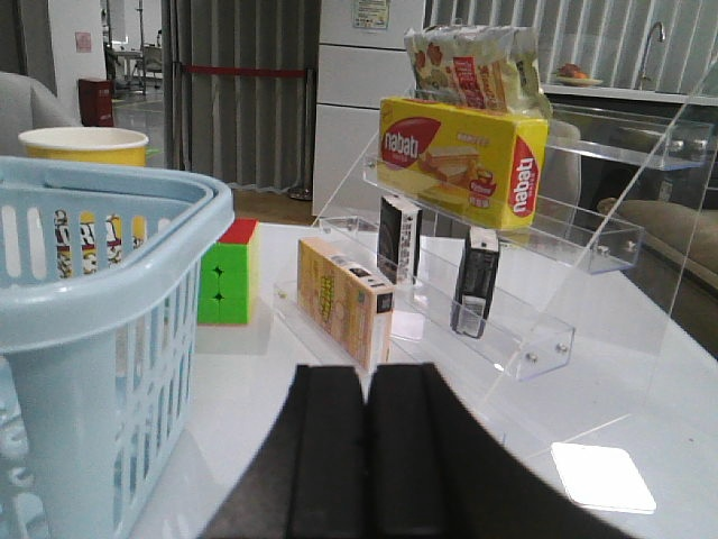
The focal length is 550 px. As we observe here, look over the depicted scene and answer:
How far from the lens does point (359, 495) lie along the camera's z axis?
0.254ft

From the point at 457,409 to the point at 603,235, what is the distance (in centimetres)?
32.4

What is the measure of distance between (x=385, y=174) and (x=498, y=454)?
522 millimetres

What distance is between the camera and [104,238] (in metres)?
0.404

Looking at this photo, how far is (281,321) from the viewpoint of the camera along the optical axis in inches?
23.57

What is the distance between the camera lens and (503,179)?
1.487 ft

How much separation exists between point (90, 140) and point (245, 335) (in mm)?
263

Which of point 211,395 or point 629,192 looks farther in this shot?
point 211,395

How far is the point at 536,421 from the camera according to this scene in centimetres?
46.3

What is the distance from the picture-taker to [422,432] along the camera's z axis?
9.3cm

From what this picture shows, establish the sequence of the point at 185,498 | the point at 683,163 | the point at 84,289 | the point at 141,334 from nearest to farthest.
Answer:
1. the point at 84,289
2. the point at 141,334
3. the point at 185,498
4. the point at 683,163

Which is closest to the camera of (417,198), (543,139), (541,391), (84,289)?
(84,289)

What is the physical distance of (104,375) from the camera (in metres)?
0.247

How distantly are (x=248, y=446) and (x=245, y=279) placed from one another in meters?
0.195

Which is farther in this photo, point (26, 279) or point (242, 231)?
point (242, 231)

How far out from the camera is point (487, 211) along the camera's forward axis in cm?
47.4

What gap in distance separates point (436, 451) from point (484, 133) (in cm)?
40.8

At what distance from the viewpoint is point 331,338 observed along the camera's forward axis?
0.546 meters

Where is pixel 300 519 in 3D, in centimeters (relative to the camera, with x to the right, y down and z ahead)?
(-0.7, 3.4, 7.2)

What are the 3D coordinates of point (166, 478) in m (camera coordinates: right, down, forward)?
(-0.127, 0.150, 0.375)

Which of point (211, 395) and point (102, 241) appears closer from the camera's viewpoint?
point (102, 241)

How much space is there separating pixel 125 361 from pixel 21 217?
20.3 centimetres

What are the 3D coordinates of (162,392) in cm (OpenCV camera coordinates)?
(-11.9, 8.4, 34.3)
